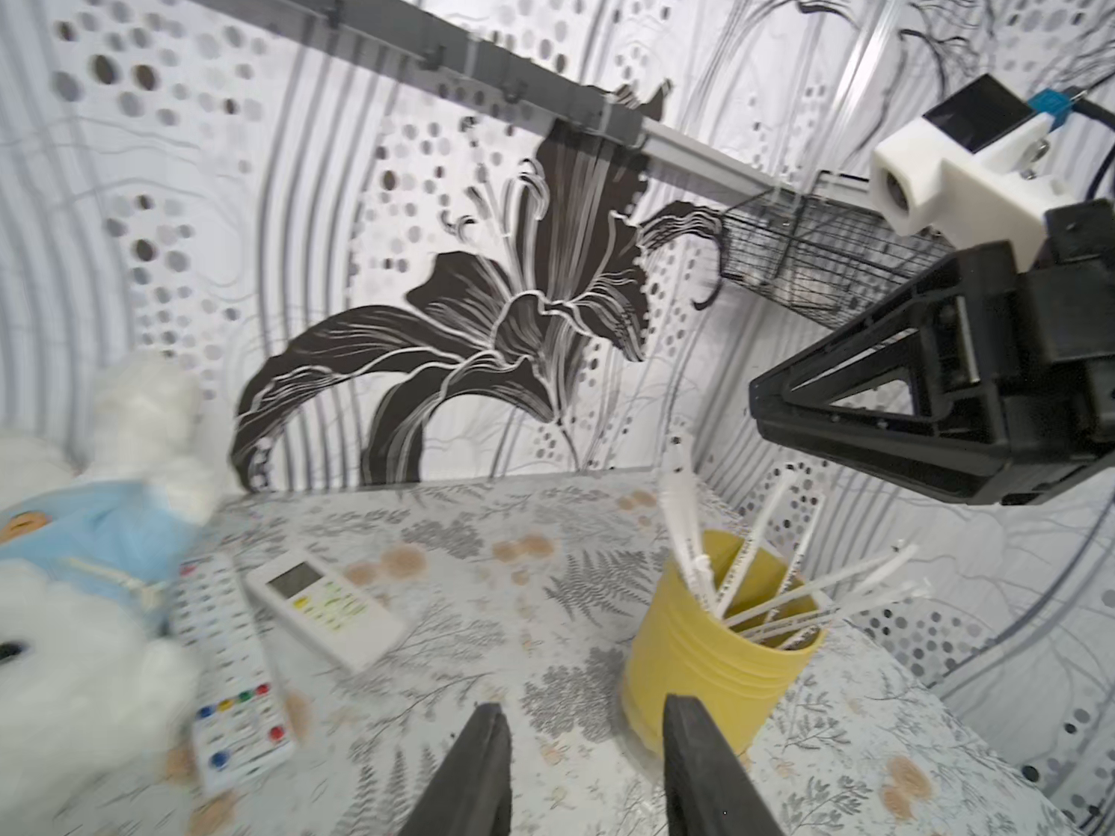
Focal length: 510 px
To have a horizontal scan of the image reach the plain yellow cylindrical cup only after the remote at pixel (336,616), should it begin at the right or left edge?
left
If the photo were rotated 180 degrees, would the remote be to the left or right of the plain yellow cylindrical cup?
right
